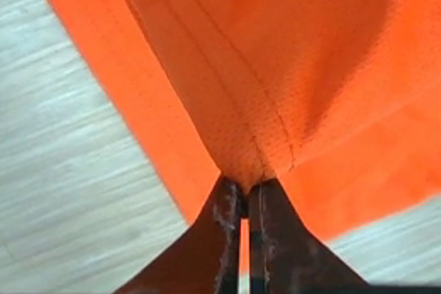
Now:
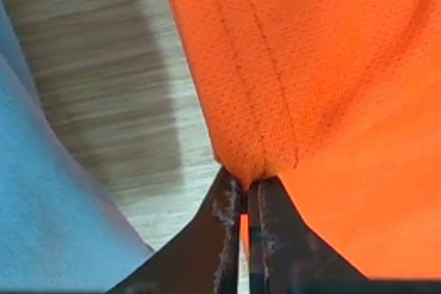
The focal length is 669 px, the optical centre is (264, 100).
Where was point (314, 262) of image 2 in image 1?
on the gripper
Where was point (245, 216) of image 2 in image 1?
on the gripper
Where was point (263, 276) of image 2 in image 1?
on the gripper
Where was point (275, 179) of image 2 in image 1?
on the gripper
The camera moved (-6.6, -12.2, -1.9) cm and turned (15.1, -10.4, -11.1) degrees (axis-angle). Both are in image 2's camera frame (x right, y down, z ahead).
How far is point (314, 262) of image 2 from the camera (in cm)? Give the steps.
Same point in image 1: it moves with the camera, so can't triangulate
Estimated depth: about 9.2 cm
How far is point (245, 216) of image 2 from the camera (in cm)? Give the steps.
Same point in image 1: it moves with the camera, so can't triangulate
Estimated depth: about 11.6 cm
